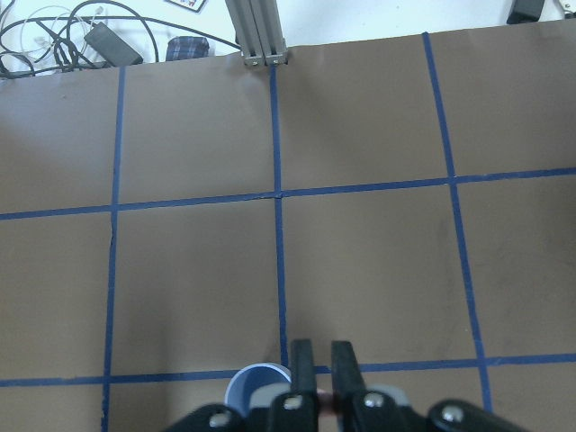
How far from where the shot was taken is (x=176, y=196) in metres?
0.614

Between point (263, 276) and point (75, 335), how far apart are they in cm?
27.5

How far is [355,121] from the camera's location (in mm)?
613

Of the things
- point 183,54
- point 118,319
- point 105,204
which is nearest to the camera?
point 118,319

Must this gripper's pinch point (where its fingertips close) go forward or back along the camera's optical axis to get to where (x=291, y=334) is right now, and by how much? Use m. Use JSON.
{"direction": "forward", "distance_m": 0.391}

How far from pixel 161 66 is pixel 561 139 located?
0.603 metres

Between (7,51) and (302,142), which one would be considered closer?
(302,142)

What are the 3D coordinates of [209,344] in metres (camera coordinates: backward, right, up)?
(-0.559, -0.108, -0.171)

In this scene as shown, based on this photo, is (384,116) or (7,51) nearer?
(384,116)

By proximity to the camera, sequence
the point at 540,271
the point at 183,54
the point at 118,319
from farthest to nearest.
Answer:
the point at 183,54
the point at 118,319
the point at 540,271

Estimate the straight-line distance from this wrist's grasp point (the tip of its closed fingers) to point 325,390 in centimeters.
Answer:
40.4

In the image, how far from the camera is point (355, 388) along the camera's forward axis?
0.123 m

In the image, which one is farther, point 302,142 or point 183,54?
point 183,54

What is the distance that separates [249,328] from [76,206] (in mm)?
320

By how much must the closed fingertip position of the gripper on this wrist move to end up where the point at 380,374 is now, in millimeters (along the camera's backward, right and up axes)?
(-368, 102, -143)

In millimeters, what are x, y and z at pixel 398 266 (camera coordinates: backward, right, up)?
(-558, 144, -68)

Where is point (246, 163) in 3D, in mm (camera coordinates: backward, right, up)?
(-615, -64, 78)

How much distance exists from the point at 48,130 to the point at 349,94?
0.477m

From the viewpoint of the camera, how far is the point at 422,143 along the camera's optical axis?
0.595m

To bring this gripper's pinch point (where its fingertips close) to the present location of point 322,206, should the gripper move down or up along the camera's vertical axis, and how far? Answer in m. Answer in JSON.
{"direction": "up", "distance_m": 0.071}

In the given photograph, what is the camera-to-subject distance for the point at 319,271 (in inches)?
22.32

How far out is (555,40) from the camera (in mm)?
611

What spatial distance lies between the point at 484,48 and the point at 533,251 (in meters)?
0.307

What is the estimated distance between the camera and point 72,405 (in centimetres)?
55.9

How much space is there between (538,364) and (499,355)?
4.6 centimetres

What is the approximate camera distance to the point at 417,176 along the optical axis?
0.584m

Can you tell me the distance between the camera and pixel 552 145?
0.575 meters
